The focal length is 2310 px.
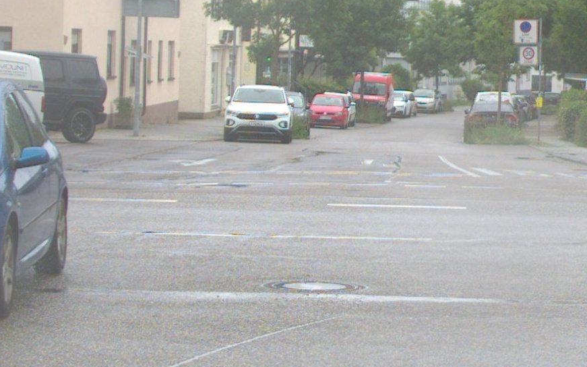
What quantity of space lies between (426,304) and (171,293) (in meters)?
1.82

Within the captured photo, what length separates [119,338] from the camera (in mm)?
14241

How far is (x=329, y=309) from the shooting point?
614 inches

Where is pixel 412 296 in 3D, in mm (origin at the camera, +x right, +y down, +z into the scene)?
(848, 802, 16455)

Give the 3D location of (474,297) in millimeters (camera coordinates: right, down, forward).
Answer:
(1314, 821, 16709)

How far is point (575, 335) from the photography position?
1432 centimetres

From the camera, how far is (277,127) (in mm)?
61938

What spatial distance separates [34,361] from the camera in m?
13.2

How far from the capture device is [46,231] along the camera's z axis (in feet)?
51.1

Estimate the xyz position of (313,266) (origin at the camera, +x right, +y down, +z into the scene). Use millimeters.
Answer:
(154, 644, 18139)

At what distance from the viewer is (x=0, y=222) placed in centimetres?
1478

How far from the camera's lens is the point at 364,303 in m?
16.0

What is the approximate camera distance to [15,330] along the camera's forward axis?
569 inches
